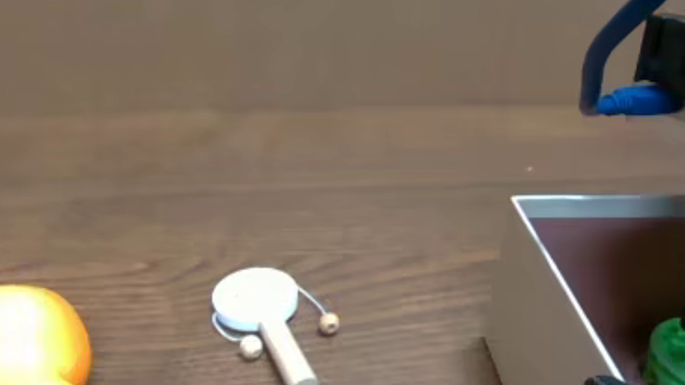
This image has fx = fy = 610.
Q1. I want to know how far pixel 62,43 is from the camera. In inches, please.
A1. 21.8 inches

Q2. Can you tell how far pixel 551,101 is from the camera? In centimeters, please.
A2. 63.8 centimeters

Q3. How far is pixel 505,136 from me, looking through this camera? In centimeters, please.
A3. 56.7 centimeters

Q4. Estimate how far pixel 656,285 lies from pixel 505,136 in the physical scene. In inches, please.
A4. 10.1 inches

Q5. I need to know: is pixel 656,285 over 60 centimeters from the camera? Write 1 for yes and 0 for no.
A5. 0

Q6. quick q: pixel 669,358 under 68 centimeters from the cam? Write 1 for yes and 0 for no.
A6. 1

